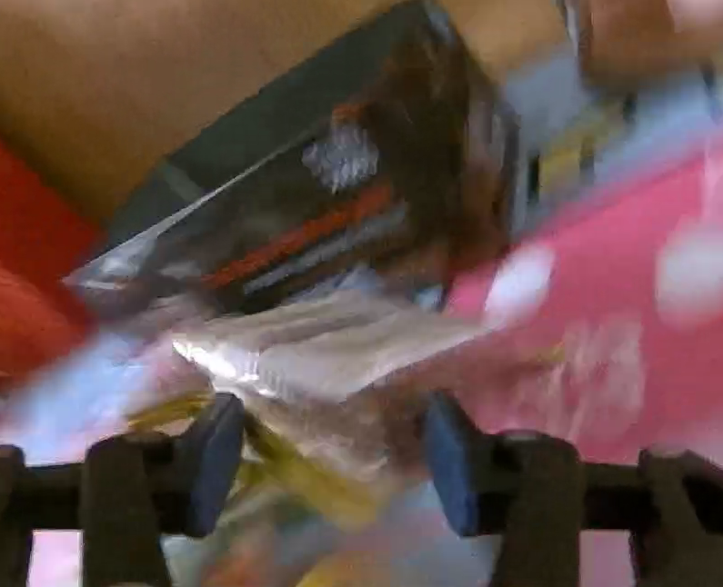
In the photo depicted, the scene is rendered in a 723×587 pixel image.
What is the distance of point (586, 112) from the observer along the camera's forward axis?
28.3cm

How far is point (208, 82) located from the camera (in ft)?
1.53

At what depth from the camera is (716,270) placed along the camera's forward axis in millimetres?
180

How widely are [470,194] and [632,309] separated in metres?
0.08

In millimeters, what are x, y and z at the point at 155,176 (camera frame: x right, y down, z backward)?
(-123, -69, -388)

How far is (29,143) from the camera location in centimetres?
53.0

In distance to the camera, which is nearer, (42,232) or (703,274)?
(703,274)

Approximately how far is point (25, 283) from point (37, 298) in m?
0.02

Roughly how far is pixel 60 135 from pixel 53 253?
0.10m

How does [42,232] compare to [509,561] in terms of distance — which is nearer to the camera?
[509,561]

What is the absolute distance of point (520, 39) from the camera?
1.286 ft

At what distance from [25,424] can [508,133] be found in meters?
0.40

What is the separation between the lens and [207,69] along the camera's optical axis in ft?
1.51

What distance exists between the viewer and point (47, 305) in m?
0.51

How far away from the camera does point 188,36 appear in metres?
0.44

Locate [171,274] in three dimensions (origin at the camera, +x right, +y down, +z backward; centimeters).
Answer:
(-8.8, -0.8, -30.5)

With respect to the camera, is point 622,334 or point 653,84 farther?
point 653,84
